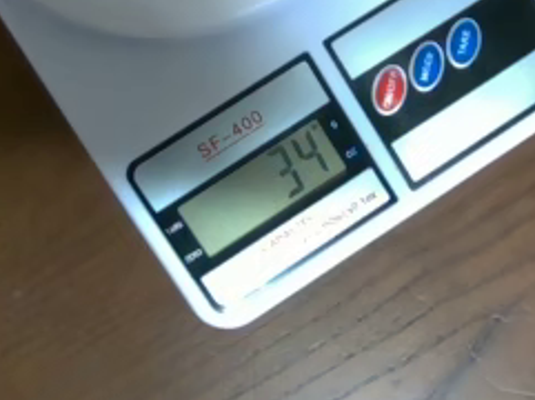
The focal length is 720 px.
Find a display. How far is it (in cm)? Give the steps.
Pixel: (238, 203)
Edge pixels: (193, 232), (330, 144)
Size in pixels = sqrt((330 - 193)**2 + (232 - 144)**2) = 163 px
True size ~ 5.0 cm
Distance from the camera = focal length * true size / size in pixels = 720 * 5.0 / 163 = 22.1 cm
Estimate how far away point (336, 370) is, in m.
0.244
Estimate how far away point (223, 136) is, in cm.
22.3
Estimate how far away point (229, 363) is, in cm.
24.1
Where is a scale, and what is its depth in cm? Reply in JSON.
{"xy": [283, 118], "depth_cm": 22.5}
